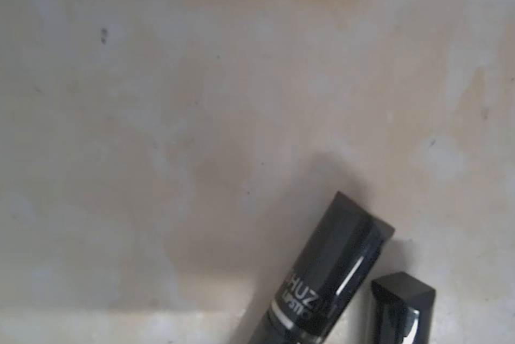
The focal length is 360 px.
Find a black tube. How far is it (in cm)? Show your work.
Location: (329, 271)
Opposite edges: (272, 302), (326, 336)
Apparent span = √((326 - 272)² + (336 - 302)²) = 64 px
Real span ≈ 1.8 cm
Depth = focal length · real span / apparent span = 360 · 1.8 / 64 = 10.1 cm
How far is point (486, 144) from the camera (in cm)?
11.3
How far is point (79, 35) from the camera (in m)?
0.09
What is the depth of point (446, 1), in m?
0.10
